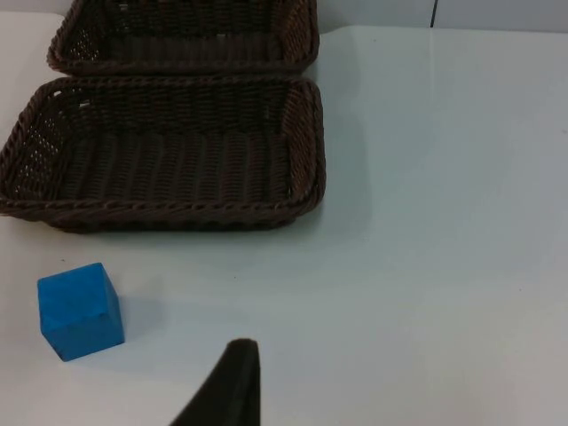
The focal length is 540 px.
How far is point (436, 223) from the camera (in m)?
0.509
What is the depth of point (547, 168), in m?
0.551
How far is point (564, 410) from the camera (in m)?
0.390
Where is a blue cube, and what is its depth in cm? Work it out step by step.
Location: (80, 309)
Opposite edges: (67, 271), (91, 353)
Apparent size = sqrt((91 - 67)^2 + (353 - 271)^2) = 85 px
Real size: about 6.8 cm
Depth = focal length * real size / apparent size = 540 * 6.8 / 85 = 43.2 cm
